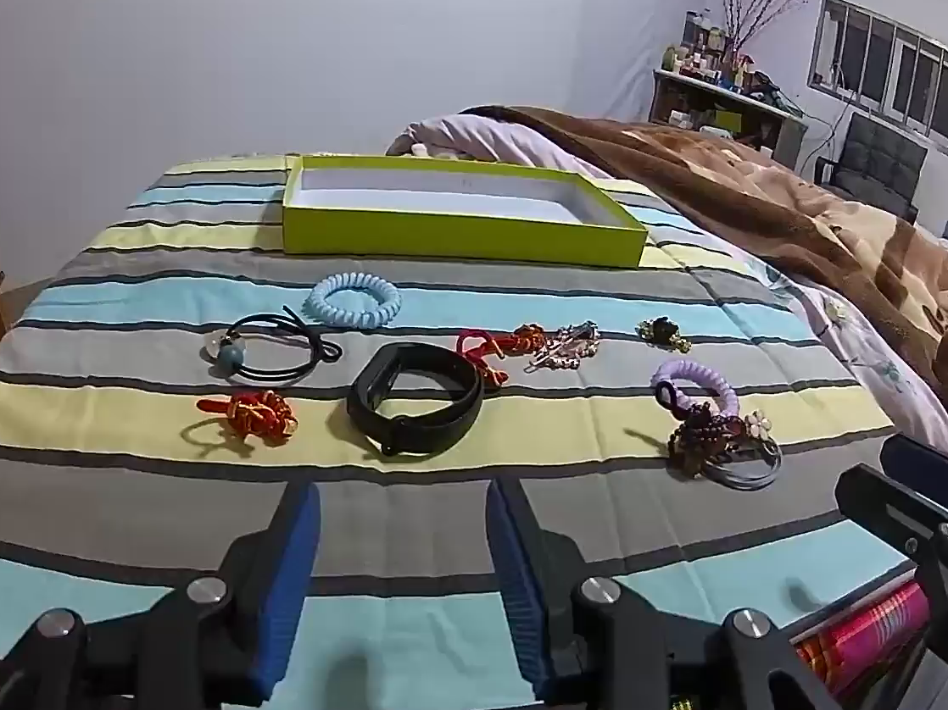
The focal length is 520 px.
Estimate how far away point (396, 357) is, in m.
0.25
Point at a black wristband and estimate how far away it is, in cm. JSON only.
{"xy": [433, 432], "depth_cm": 21.0}
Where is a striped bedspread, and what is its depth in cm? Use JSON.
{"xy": [75, 482], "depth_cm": 17.7}
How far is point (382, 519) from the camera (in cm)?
18.2
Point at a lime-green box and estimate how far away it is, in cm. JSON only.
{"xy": [429, 225], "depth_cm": 34.8}
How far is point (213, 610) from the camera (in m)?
0.07
